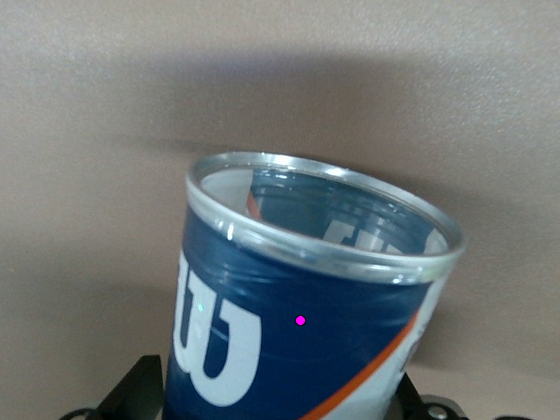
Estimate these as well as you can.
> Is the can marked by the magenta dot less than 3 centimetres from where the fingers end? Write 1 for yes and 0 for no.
0
